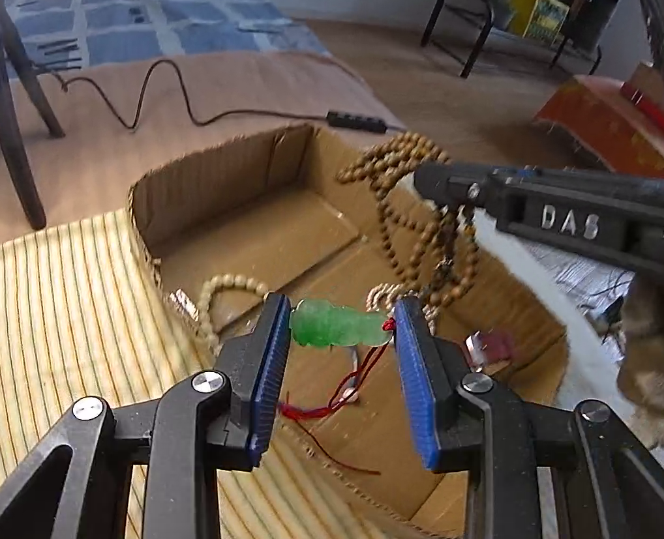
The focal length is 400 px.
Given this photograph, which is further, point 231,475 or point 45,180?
point 45,180

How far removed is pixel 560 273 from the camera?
35.53 inches

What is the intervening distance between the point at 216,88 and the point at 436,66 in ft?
4.84

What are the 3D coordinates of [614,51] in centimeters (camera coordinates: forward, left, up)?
(198.0, -200.0, 143.3)

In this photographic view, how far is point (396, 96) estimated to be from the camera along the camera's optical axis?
1.26 m

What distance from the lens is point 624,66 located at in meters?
1.97

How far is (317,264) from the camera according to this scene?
0.29 metres

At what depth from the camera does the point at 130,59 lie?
0.43 metres

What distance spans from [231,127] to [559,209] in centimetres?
34.9

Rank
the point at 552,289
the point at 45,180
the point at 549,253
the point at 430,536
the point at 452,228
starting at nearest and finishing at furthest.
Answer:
the point at 430,536 < the point at 452,228 < the point at 45,180 < the point at 552,289 < the point at 549,253

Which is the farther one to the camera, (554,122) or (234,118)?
(554,122)

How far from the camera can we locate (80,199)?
277 mm

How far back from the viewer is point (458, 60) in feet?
5.24

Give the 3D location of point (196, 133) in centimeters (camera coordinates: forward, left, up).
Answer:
(35.9, 13.3, 12.8)

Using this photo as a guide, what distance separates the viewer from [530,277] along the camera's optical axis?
0.37 m

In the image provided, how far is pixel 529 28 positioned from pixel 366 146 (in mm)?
1897

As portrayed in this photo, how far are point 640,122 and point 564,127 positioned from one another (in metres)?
0.34

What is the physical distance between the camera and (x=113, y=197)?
11.26 inches

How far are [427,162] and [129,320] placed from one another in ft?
0.65

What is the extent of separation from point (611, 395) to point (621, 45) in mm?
2875

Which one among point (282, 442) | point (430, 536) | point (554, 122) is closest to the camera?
point (430, 536)

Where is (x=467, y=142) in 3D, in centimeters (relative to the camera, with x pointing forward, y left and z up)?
(119.3, -43.9, 39.9)

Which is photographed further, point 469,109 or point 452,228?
point 469,109
